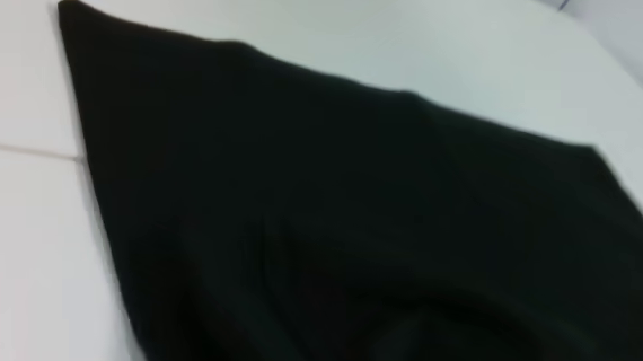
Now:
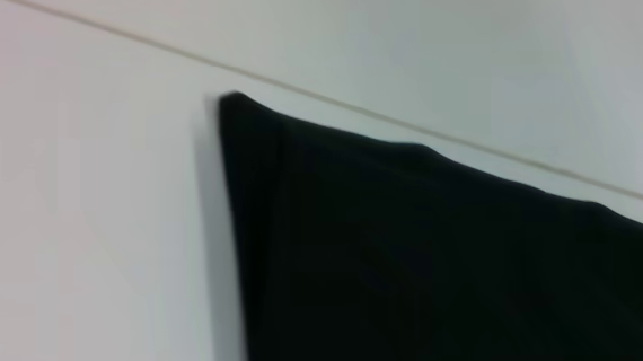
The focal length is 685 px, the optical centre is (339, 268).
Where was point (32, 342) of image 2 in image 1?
out of view
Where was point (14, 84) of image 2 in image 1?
out of view
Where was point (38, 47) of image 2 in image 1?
out of view
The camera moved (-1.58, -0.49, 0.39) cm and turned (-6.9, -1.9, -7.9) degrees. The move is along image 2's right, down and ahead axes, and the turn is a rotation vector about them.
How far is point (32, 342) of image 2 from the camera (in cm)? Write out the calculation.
Match in image 1: out of view, so can't triangulate
Depth by eye ≈ 21.7 cm
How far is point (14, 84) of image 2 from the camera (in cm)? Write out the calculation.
Match in image 1: out of view, so can't triangulate
Depth by eye ≈ 26.7 cm
